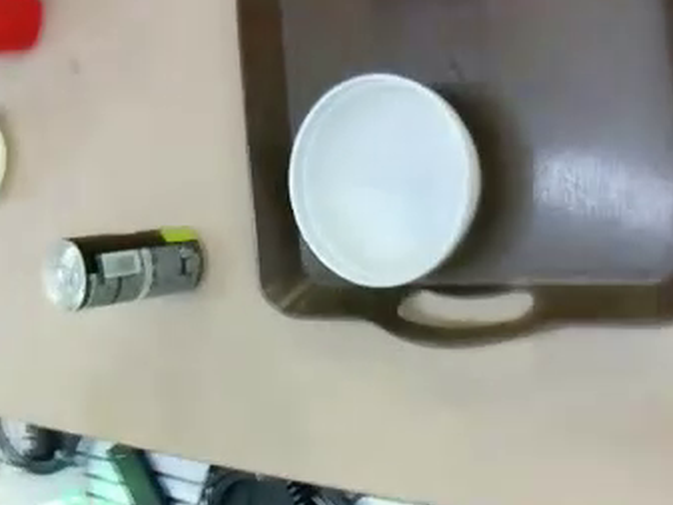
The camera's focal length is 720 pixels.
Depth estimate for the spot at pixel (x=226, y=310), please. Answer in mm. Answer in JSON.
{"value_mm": 539}
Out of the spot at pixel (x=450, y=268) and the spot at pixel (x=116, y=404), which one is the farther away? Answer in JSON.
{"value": "spot at pixel (x=116, y=404)"}
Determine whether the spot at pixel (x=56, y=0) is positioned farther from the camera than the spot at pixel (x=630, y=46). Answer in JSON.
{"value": true}
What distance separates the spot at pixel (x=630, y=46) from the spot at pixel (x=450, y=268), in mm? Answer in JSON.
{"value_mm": 165}
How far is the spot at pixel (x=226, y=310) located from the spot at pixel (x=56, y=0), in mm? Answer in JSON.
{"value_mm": 366}
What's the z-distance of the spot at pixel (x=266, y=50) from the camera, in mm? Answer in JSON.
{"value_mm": 480}
